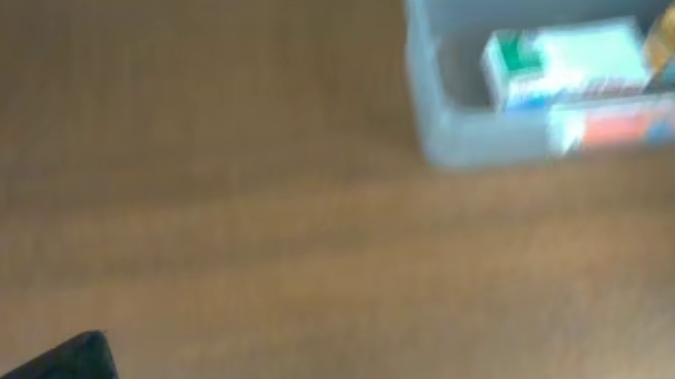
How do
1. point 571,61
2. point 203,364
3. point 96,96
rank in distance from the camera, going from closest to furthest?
point 203,364
point 571,61
point 96,96

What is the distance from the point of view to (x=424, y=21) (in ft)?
1.236

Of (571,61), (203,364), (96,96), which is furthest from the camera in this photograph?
(96,96)

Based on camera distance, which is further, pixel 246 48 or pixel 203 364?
pixel 246 48

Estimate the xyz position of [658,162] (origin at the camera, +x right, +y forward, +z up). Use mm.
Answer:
(247, 448, 20)

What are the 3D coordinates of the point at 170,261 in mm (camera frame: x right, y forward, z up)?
(-106, 426, -46)

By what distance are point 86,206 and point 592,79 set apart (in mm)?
363

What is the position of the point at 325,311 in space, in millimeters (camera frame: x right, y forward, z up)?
(-6, 415, -79)

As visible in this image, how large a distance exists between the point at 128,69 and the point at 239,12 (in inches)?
3.64

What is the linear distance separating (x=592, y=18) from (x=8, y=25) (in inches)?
17.71

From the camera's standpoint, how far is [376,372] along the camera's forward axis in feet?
1.319

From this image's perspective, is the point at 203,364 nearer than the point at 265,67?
Yes

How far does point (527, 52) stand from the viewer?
43.8 centimetres

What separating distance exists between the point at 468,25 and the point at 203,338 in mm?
293

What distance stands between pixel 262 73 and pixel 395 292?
19.1 centimetres

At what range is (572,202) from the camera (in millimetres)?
438

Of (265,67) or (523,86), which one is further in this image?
(265,67)

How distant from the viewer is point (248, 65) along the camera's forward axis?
47.4cm

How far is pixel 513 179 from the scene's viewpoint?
0.443 m

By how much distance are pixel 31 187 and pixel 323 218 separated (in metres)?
0.194

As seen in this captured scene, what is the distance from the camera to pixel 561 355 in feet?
1.325

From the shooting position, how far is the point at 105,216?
436 mm

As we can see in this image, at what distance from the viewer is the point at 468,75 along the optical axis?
47.3 cm
